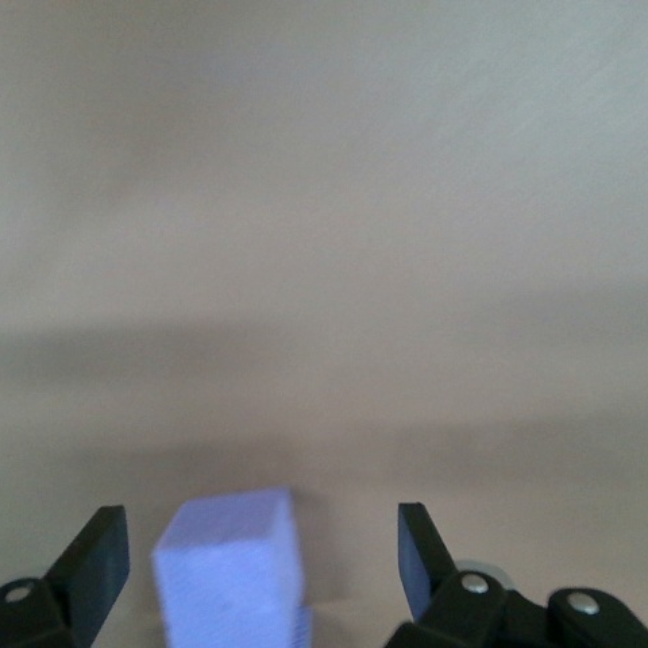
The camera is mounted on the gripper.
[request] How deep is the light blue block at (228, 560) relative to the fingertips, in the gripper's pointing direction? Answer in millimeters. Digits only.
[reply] 49
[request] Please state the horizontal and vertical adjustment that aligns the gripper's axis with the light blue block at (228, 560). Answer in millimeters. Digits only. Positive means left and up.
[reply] 18, -44
